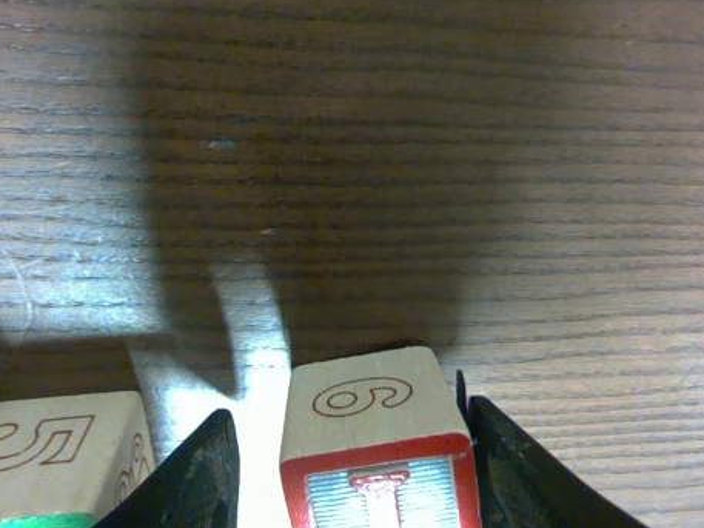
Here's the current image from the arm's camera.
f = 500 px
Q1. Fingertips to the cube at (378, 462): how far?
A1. Approximately 1.7 cm

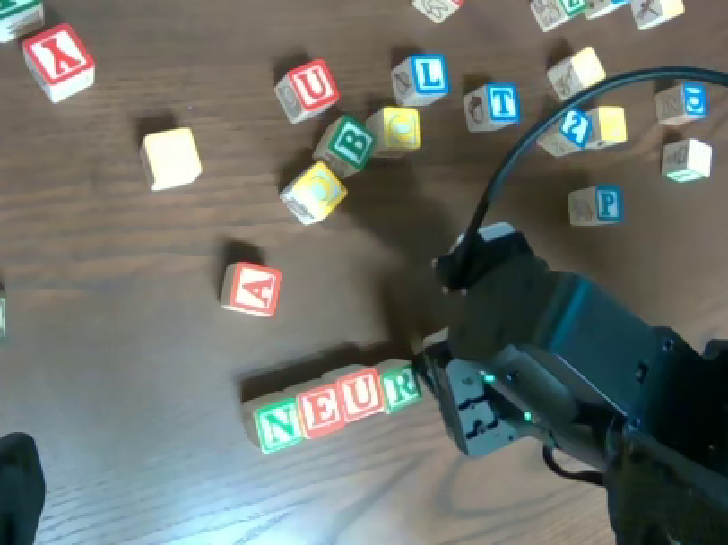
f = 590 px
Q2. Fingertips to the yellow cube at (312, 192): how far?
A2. Approximately 31.0 cm

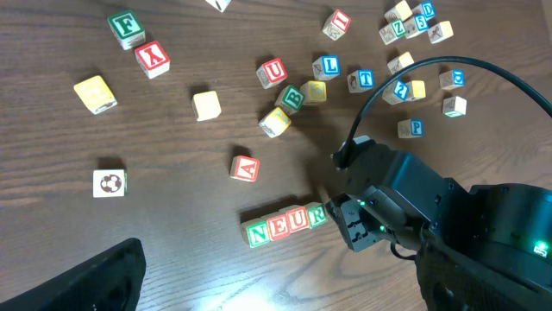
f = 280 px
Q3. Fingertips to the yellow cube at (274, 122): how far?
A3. Approximately 31.0 cm

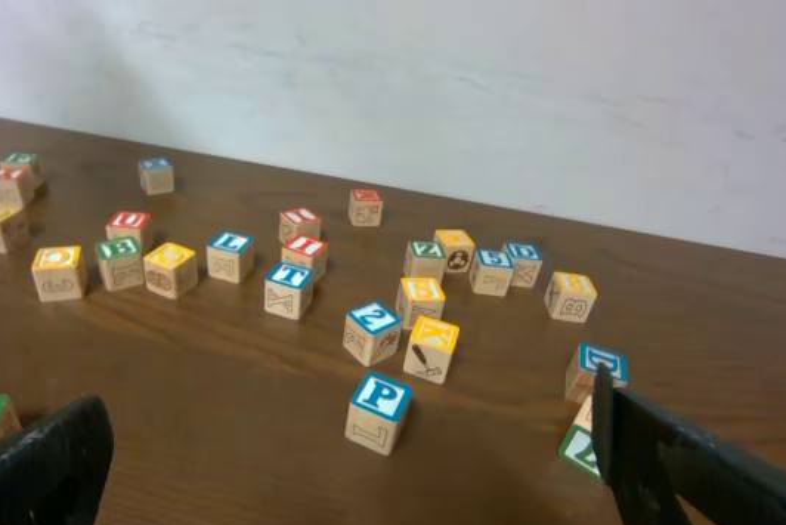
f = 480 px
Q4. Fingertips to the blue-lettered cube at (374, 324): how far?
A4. Approximately 23.9 cm

